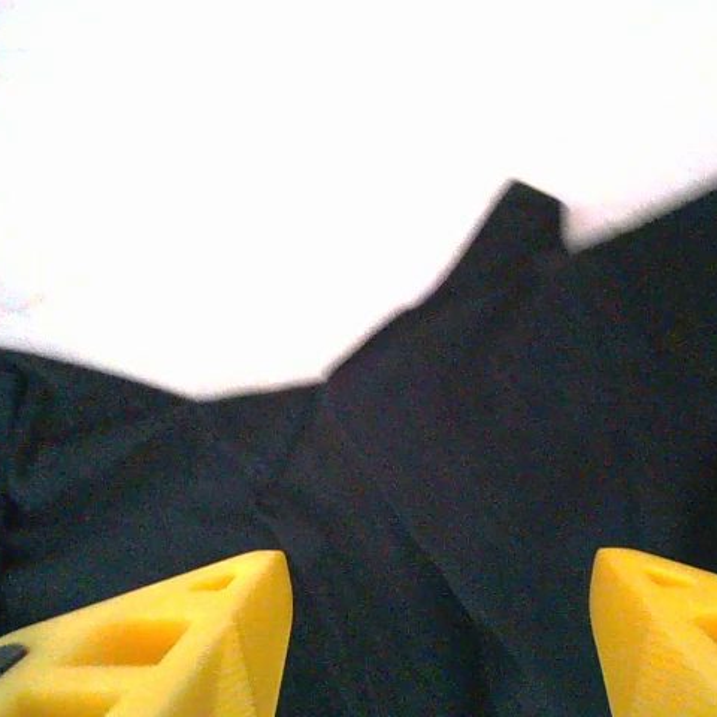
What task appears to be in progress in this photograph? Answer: The gripper appears to be handling or preparing to handle a piece of cloth, perhaps to fold or straighten it.
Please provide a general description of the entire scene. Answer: A crumpled piece of dark fabric, possibly a garment, lies across a bright white surface. Two gripper fingers enter the view from the lower left and lower right corners. The image is slightly blurred, and the white area appears overexposed.
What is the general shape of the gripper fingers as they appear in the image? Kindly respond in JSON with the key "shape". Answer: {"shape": "tapered wedge"}
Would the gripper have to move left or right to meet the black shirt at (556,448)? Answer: right
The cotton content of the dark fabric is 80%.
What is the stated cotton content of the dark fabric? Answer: The stated cotton content of the dark fabric is 80%.
